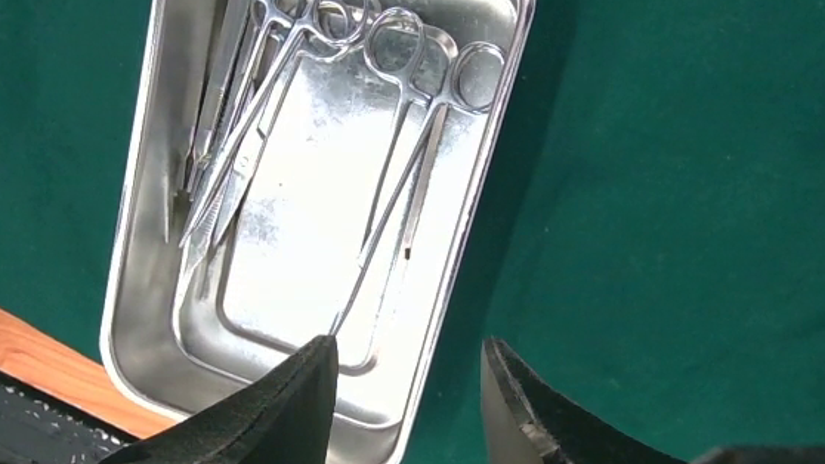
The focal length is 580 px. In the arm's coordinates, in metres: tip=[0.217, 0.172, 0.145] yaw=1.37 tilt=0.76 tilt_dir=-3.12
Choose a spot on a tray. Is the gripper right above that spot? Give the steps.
Tray: pixel (181, 345)
Going straight down, the gripper lands at: (475, 284)
Offset right in the picture ~ -0.163 m
Offset up in the picture ~ -0.038 m
Picture right, in the arm's axes = (cos(yaw), sin(yaw)) = (cos(1.37), sin(1.37)) = (0.199, 0.980)
Picture up, in the arm's axes = (-sin(yaw), cos(yaw)) = (-0.980, 0.199)
Move = offset right * picture right + offset up * picture up = -0.163 * (0.199, 0.980) + (-0.038) * (-0.980, 0.199) = (0.005, -0.167) m
Goal = tip + move = (0.217, 0.172) + (0.005, -0.167) = (0.222, 0.005) m
Length of the move = sqrt(0.005**2 + (-0.167)**2) = 0.167 m
Lined up (within 0.02 m)? 0.167 >= 0.02, so no
